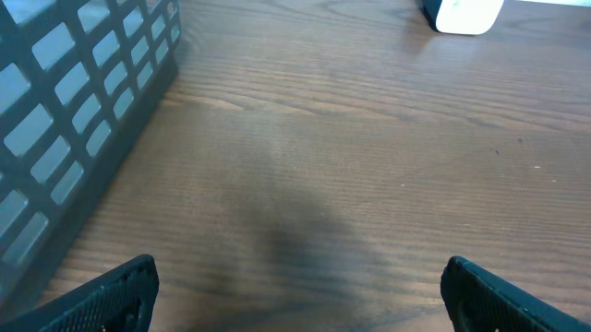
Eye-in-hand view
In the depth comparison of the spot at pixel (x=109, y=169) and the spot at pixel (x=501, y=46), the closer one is the spot at pixel (x=109, y=169).
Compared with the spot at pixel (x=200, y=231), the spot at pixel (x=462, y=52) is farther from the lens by 0.19 meters.
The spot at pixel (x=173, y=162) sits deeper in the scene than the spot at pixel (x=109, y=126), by 0.05 meters.
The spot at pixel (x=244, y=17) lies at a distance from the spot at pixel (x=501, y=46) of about 0.37 meters.
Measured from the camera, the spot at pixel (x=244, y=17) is 0.41 meters away.
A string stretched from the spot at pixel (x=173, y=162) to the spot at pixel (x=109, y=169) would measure 0.05 meters.
